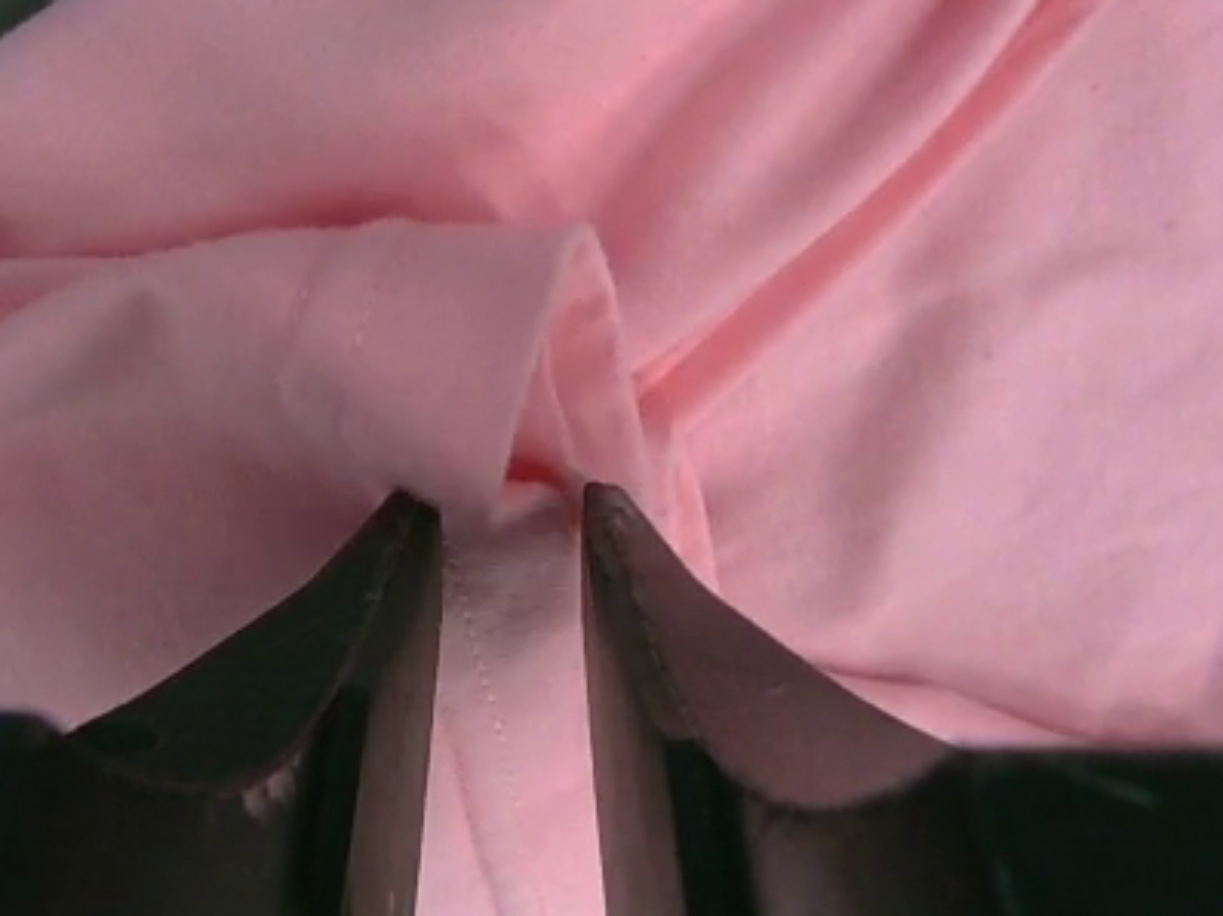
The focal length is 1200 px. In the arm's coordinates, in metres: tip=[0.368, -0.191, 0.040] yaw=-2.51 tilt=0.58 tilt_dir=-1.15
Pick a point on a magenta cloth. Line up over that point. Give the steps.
Magenta cloth: at (834, 84)
Spot straight below the gripper: (505, 516)
Offset right in the image ≈ 0.045 m
Offset up in the image ≈ 0.051 m
Image right, in the arm's axes = (cos(yaw), sin(yaw)) = (cos(-2.51), sin(-2.51)) = (-0.807, -0.590)
Image up, in the arm's axes = (-sin(yaw), cos(yaw)) = (0.590, -0.807)
Move = offset right × image right + offset up × image up = 0.045 × (-0.807, -0.590) + 0.051 × (0.590, -0.807) = (-0.006, -0.068) m
New position = tip + move = (0.368, -0.191) + (-0.006, -0.068) = (0.362, -0.259) m
Distance to move = √((-0.006)² + (-0.068)²) = 0.068 m
Already lined up (within 0.02 m)? 0.068 ≥ 0.02, so no
